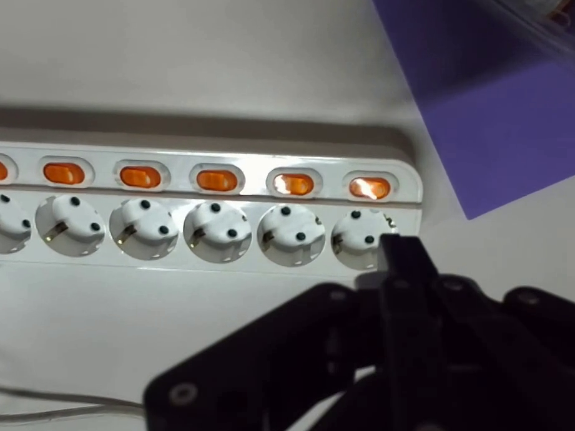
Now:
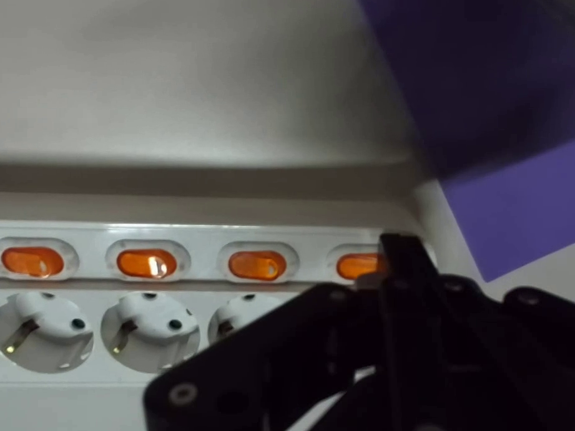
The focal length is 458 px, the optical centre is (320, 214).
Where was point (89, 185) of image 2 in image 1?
[174, 129]
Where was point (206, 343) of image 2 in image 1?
[255, 243]
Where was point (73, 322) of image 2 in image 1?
[160, 229]
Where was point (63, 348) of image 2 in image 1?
[154, 246]
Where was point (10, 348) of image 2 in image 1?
[120, 241]
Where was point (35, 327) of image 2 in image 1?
[134, 231]
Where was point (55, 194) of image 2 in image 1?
[151, 134]
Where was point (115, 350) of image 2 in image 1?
[191, 245]
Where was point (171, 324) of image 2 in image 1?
[229, 232]
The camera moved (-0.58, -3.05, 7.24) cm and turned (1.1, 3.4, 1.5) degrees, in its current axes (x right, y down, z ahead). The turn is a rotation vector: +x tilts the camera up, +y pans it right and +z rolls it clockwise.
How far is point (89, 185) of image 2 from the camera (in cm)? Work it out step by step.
In image 1: (174, 129)
Lens distortion: small
Without the rotation = (174, 129) rotated by (-1.1, -3.4, -1.5) degrees = (142, 141)
Disparity in x = 142 - 89 = 53 px
Pixels from centre = 142 - 320 = -178 px
Depth = (focal length × move right - pixels from centre × move ahead) / disparity = (458 × (-0.58) - (-178) × 7.24) / 53 = (-265.64 - (-1288.72)) / 53 = 1023.08 / 53 = 19.3 cm
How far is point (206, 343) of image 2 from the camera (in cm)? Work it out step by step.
In image 1: (255, 243)
Lens distortion: small
Without the rotation = (255, 243) rotated by (-1.1, -3.4, -1.5) degrees = (228, 254)
Disparity in y = 254 - 343 = -89 px
Pixels from centre = 254 - 214 = 40 px
Depth = (focal length × move down - pixels from centre × move ahead) / disparity = (458 × (-3.05) - 40 × 7.24) / (-89) = (-1396.9 - 289.6) / (-89) = -1686.5 / (-89) = 18.9 cm
